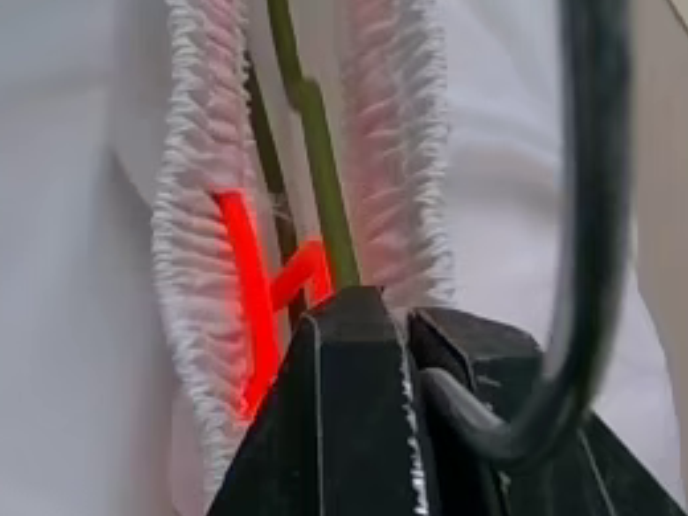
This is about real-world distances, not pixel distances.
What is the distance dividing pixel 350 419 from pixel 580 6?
0.030 metres

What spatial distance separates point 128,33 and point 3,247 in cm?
5.9

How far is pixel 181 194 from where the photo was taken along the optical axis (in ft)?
0.458

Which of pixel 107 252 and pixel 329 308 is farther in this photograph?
pixel 107 252

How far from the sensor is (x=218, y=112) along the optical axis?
14.3cm

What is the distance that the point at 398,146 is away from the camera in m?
0.136

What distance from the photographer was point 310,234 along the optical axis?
0.491 feet

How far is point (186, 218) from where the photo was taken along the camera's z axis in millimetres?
139

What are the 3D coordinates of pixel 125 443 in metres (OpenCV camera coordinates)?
(-0.039, 0.033, 0.185)

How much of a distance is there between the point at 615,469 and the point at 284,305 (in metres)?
0.076

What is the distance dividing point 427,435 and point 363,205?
67 millimetres

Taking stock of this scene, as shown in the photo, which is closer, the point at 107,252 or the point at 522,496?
the point at 522,496

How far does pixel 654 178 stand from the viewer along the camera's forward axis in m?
0.292

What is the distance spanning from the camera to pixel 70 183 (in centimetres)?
20.8

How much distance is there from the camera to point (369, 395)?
73 millimetres

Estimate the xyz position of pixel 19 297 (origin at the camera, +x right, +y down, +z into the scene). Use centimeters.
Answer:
(-6.0, 0.7, 19.2)

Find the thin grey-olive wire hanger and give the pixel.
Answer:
(580, 59)
